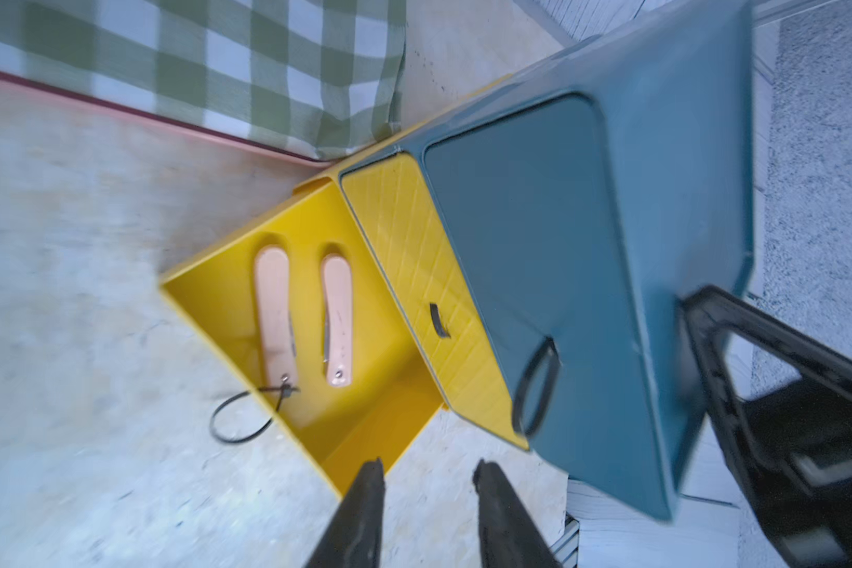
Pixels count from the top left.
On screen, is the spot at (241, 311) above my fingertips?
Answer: yes
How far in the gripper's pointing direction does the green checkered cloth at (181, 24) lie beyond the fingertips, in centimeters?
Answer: 17.6cm
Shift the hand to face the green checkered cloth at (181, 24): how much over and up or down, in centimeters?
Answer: 13.7cm left, then 11.7cm up
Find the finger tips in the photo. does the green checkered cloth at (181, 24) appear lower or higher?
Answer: higher
